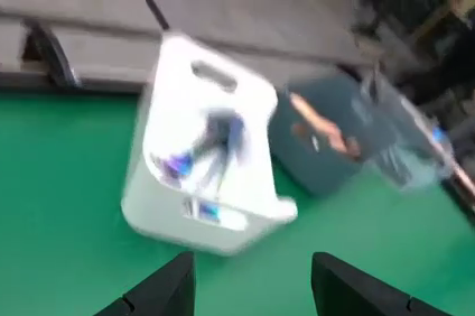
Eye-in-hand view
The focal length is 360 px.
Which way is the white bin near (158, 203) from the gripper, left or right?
left
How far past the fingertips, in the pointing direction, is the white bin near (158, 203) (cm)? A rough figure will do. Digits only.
17
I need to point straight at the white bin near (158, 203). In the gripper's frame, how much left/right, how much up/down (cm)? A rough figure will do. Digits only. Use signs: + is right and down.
-6, 4
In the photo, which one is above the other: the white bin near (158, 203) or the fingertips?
the white bin near (158, 203)
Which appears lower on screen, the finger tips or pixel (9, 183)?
the finger tips
